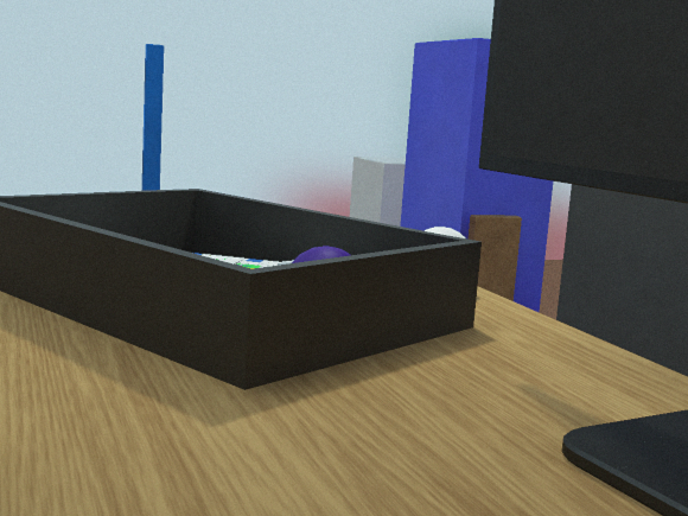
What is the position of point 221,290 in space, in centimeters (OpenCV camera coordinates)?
(-7.8, 2.0, 54.6)

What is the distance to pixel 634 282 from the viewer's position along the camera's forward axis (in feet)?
3.864

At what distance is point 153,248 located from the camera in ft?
1.940

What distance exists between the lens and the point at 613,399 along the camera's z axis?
0.569m

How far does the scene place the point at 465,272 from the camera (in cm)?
70.7

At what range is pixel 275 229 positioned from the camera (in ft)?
2.851

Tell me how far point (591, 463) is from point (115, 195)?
588 millimetres

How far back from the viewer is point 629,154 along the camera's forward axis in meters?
0.518

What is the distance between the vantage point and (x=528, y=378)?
60.0 cm

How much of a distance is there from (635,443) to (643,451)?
0.037 feet

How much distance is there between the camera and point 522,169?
60.6cm

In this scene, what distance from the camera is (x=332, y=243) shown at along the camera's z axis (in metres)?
0.818

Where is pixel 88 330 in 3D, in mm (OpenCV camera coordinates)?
(-193, 55, 648)

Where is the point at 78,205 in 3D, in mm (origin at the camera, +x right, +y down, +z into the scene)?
(-261, -52, 845)
